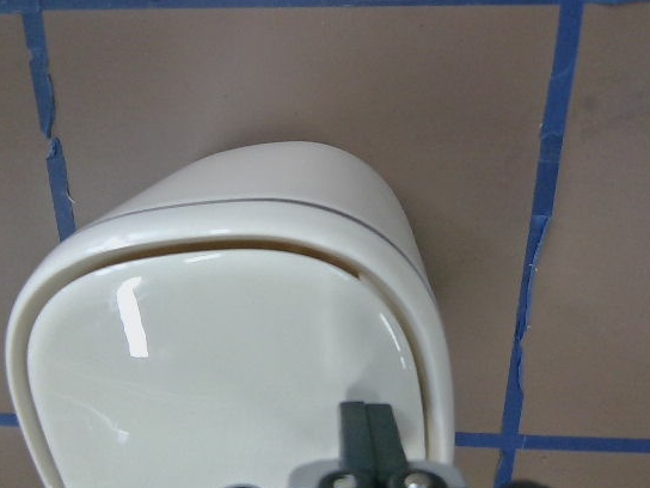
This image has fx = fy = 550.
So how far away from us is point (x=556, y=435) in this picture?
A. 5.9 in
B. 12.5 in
B. 12.5 in

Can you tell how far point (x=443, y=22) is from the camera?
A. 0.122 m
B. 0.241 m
B. 0.241 m

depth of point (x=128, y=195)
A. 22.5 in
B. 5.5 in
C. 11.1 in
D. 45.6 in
C. 11.1 in

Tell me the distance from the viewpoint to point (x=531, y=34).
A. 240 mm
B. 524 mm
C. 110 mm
A. 240 mm

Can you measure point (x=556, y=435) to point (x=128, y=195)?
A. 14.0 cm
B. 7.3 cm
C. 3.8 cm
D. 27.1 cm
D. 27.1 cm

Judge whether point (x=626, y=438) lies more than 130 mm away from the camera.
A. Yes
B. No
A. Yes

